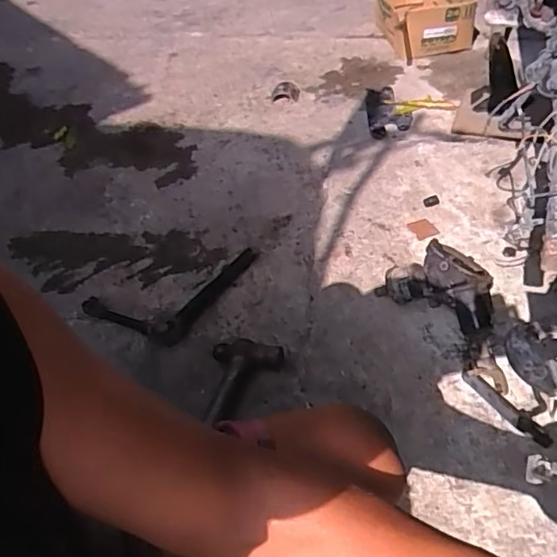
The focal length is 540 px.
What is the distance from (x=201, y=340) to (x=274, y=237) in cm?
29.1

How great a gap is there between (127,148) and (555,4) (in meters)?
1.032

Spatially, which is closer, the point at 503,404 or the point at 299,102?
the point at 503,404

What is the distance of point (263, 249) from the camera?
1.115 meters

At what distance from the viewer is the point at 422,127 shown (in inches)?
54.38

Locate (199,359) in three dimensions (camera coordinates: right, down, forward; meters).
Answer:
(-0.137, 0.140, 0.945)

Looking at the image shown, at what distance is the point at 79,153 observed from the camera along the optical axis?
55.70 inches

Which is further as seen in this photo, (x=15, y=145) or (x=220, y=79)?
(x=220, y=79)

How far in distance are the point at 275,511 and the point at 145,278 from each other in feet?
2.573

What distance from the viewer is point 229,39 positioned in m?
1.838

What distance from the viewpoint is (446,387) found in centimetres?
83.0

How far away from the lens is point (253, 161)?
51.98 inches

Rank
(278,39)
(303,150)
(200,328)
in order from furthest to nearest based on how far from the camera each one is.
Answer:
(278,39) > (303,150) > (200,328)

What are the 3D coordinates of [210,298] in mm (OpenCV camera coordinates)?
(-128, 37, 1022)

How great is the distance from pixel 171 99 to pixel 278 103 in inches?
12.39

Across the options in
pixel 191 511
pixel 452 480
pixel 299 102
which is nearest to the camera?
pixel 191 511

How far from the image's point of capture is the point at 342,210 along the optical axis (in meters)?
1.111

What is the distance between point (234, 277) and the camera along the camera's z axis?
3.474 feet

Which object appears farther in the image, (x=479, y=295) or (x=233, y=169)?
(x=233, y=169)

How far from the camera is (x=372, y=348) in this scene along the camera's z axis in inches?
34.70

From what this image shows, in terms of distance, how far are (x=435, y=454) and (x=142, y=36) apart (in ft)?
5.626

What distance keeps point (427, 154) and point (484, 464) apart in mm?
732

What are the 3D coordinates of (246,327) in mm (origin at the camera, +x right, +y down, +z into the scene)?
(-57, 87, 976)
